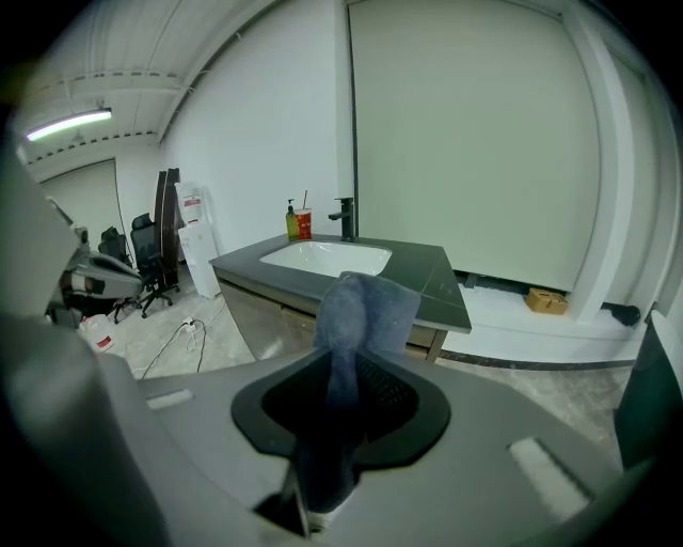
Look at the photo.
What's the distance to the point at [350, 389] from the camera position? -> 98 mm.
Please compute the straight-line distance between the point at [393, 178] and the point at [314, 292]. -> 766 mm.
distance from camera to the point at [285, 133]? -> 718 mm.
